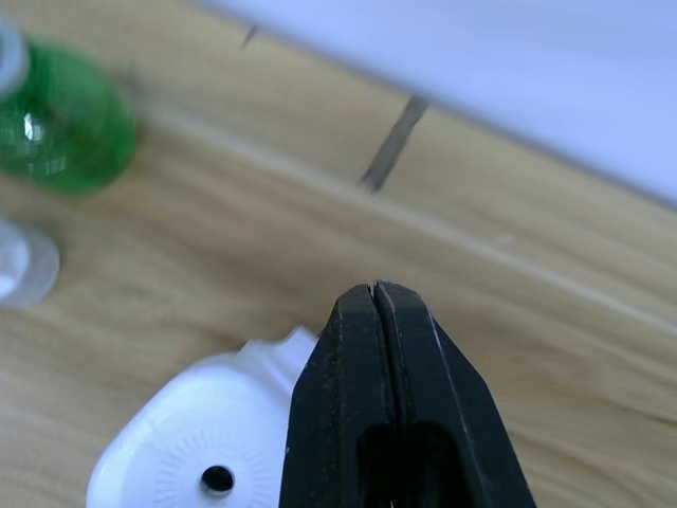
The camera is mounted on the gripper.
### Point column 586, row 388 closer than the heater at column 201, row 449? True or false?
False

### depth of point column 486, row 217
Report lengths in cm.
17.1cm

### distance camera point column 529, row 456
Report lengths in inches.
6.1in

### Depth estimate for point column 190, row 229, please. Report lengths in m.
0.149m

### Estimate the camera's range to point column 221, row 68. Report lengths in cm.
16.4cm

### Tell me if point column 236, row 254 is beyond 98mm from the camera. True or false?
True

